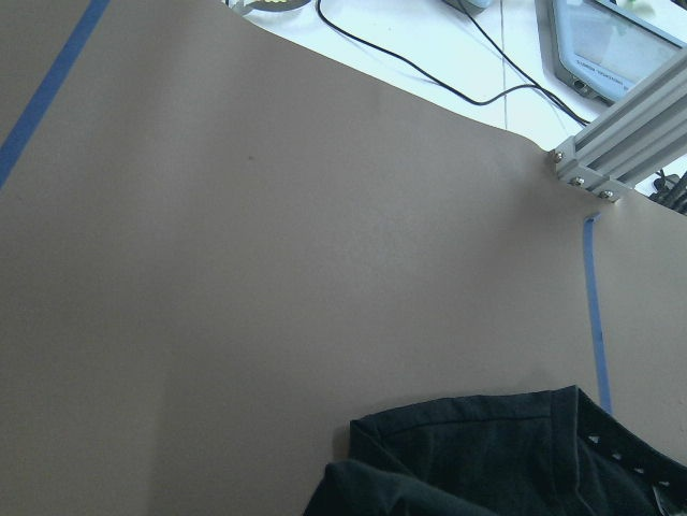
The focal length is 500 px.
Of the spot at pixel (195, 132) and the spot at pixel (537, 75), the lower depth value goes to the spot at pixel (195, 132).
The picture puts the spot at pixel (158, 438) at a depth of twenty-three centimetres.
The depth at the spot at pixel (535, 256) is thirty-eight centimetres.
